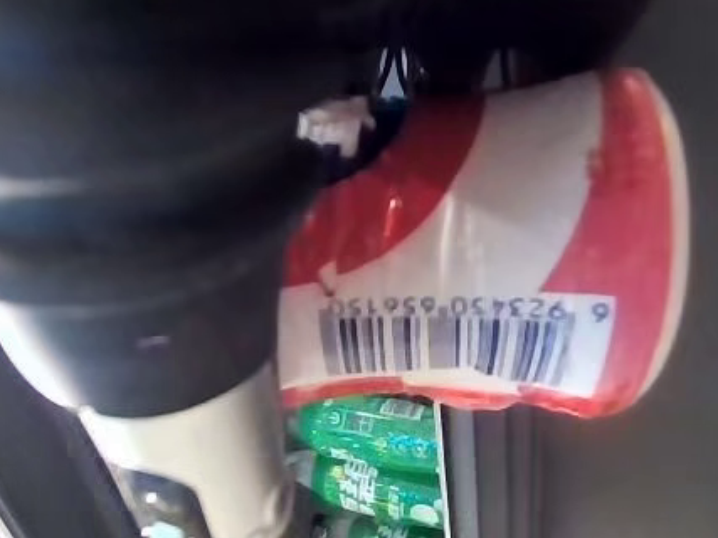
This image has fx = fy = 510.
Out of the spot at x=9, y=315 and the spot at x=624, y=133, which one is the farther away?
spot at x=624, y=133
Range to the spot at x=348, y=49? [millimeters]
74
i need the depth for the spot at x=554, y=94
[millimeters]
113
